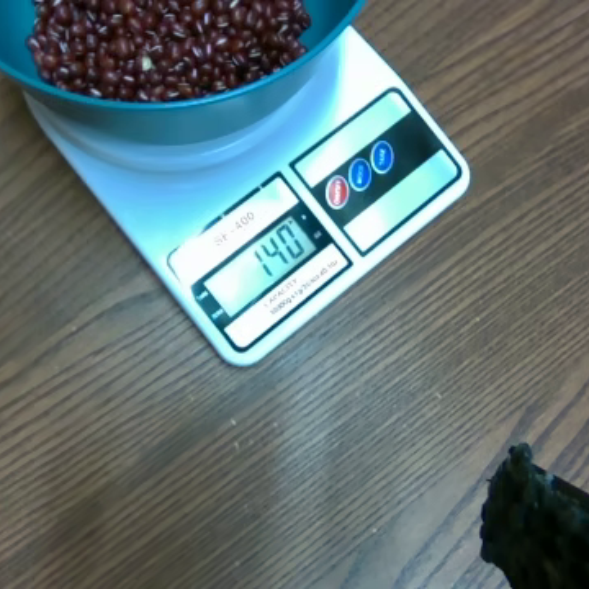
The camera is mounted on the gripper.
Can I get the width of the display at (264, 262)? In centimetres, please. 2.1 cm.
